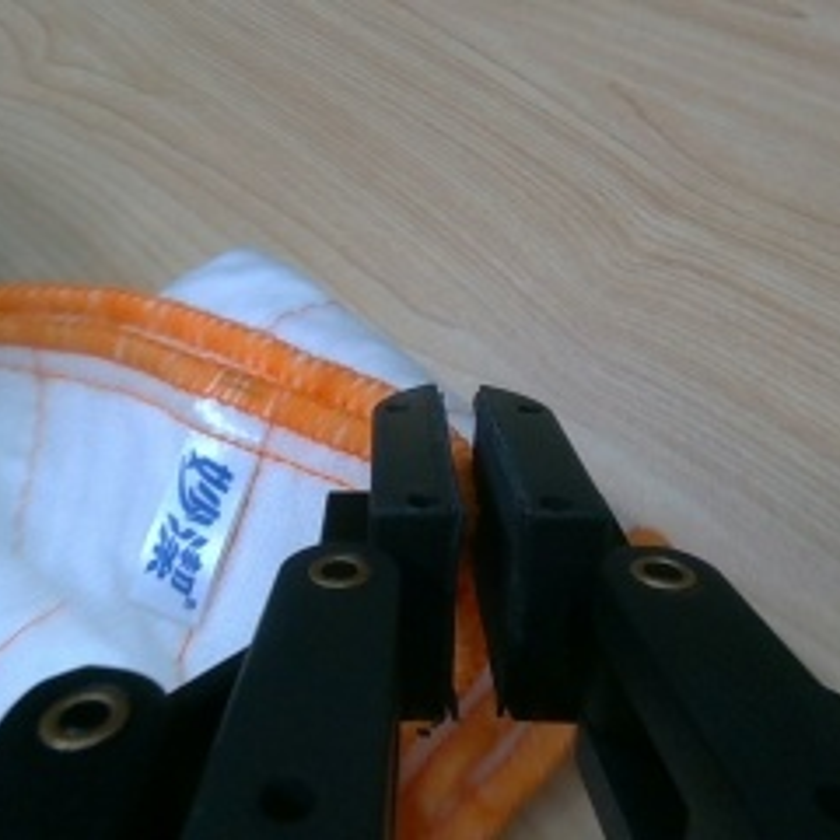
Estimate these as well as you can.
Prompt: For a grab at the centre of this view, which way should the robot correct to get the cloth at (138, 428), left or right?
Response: Left

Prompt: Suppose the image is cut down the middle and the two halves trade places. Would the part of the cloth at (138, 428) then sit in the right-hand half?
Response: Yes

